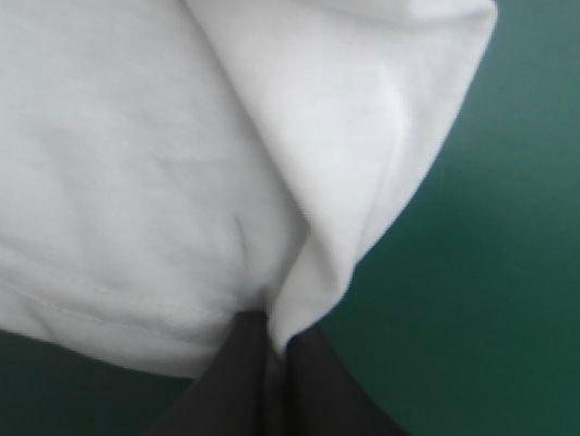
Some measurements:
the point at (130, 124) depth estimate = 93 mm
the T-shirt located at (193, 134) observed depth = 95 mm
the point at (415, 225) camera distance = 102 mm
